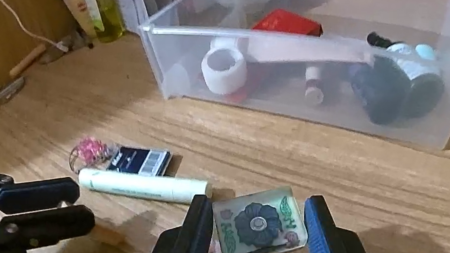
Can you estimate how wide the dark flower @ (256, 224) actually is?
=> Approximately 18 millimeters
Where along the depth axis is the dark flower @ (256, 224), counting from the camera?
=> Approximately 122 millimeters
